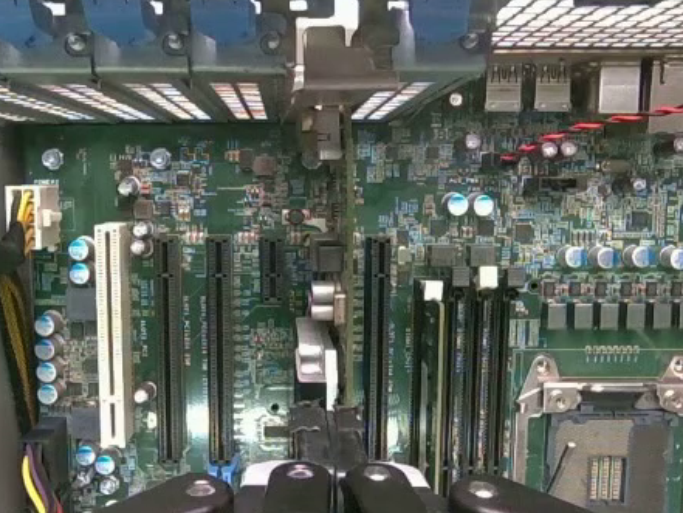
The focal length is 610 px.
Q1. Compute the depth of the surface at 140,96 in camera coordinates.
a) 159 mm
b) 111 mm
A1. a

Q2. Please tell me the depth of the motherboard @ 538,203 as seen from the camera.
a) 117 mm
b) 245 mm
A2. b

Q3. how much further is the surface at 420,96 than the surface at 164,510 from the cam
a) 37 mm
b) 77 mm
A3. b

